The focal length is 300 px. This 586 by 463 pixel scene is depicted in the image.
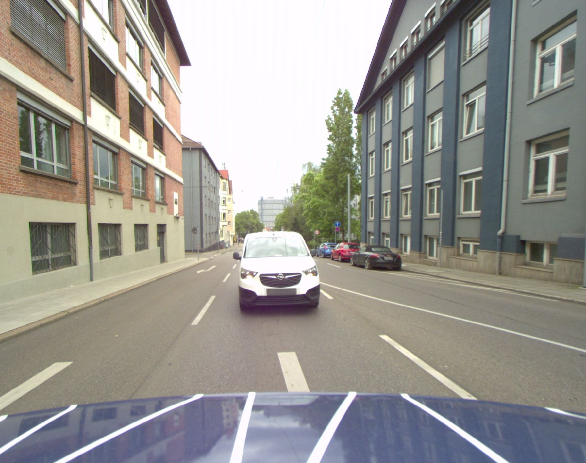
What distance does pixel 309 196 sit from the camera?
49686mm

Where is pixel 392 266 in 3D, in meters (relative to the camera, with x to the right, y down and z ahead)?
(5.02, 1.85, 16.46)

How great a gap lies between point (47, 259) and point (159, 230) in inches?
459

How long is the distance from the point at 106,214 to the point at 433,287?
13.5 m

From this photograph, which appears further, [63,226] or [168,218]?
[168,218]

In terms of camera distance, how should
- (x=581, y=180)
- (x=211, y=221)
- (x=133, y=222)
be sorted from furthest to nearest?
(x=211, y=221), (x=133, y=222), (x=581, y=180)

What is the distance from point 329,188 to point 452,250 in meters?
24.9

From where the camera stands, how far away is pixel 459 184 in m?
16.5

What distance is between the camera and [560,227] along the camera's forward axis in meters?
11.6

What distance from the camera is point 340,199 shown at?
42638mm

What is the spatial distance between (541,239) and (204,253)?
31995 mm

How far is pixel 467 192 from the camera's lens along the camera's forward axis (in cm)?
1689

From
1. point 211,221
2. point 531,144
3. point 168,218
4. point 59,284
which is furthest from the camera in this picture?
point 211,221

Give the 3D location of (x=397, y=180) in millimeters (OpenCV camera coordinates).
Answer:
(7152, -3548, 22591)

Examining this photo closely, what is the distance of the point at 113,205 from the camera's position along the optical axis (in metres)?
12.8

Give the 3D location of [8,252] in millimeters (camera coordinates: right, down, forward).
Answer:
(-7527, 529, 6865)

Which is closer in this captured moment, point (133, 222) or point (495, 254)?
point (495, 254)

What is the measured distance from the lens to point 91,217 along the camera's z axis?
10.9 meters

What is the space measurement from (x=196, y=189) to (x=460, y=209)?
30171 mm

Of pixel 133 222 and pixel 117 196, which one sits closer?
pixel 117 196

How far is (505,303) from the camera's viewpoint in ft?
29.4

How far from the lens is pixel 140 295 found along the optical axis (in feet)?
30.4

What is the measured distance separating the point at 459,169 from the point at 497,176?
2727 millimetres
